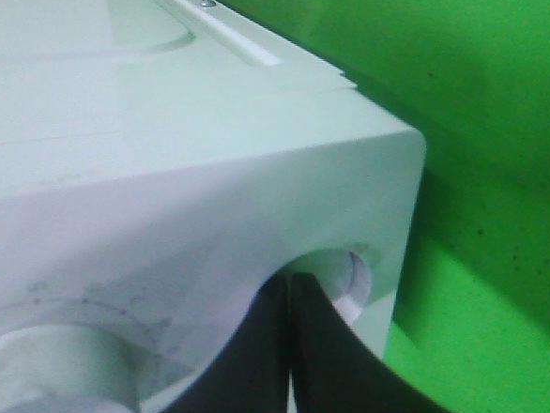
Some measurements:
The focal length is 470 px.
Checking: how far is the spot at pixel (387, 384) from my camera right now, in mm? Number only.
75
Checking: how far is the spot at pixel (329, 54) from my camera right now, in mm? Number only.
172
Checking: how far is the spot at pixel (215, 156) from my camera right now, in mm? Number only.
89
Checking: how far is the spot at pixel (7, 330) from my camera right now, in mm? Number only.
85
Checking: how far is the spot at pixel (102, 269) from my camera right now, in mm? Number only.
88
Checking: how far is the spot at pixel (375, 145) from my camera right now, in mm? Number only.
103
